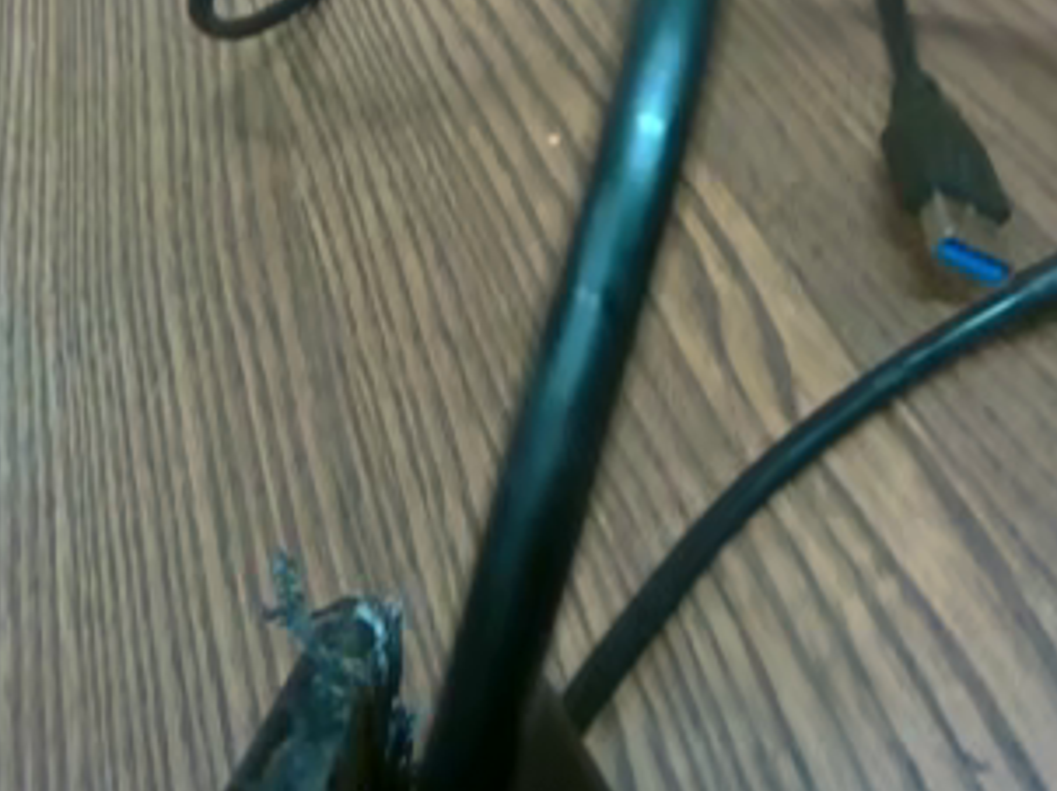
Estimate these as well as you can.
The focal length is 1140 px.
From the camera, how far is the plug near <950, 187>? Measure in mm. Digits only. 185
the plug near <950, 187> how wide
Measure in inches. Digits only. 0.7
